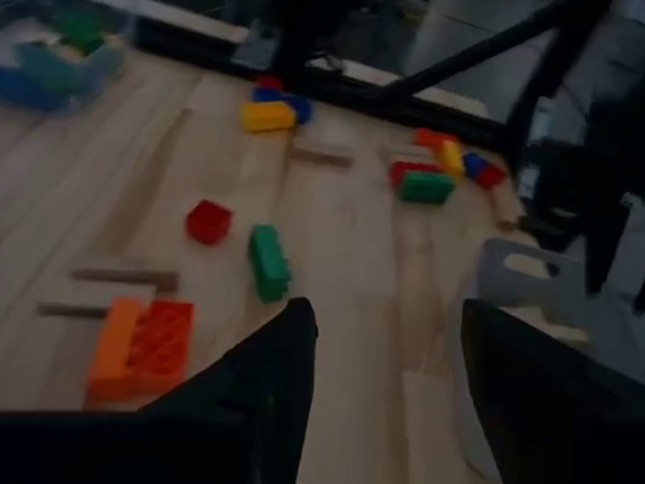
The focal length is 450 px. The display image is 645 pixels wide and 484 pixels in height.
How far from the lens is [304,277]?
42.8cm

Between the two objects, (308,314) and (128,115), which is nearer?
(308,314)

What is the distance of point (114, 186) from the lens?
45.2 centimetres

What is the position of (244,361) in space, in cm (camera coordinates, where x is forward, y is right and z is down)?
(7.3, -1.2, 1.9)

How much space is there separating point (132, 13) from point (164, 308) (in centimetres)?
45.0

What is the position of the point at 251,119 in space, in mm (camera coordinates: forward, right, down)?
(568, -87, -151)

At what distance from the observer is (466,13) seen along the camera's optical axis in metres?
4.020

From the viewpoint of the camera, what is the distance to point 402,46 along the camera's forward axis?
326.2 centimetres

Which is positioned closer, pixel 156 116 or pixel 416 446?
pixel 416 446

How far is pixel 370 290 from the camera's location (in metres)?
0.436

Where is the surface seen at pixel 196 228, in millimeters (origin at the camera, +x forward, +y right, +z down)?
(417, -113, -12)

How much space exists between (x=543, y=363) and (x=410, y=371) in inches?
12.83

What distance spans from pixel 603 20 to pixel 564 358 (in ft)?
2.200

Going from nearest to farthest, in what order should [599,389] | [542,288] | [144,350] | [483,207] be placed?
[599,389] < [144,350] < [542,288] < [483,207]

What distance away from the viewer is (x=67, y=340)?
31.7 centimetres

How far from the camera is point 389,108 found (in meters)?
0.686

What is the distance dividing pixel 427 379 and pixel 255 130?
1.204ft

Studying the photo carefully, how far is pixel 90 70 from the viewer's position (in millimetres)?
516

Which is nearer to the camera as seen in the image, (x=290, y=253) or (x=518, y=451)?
(x=518, y=451)

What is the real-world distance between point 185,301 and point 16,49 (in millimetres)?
319

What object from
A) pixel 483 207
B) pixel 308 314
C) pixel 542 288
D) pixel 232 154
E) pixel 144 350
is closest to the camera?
pixel 308 314

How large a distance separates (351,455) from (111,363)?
0.174m

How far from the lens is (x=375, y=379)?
0.367 meters
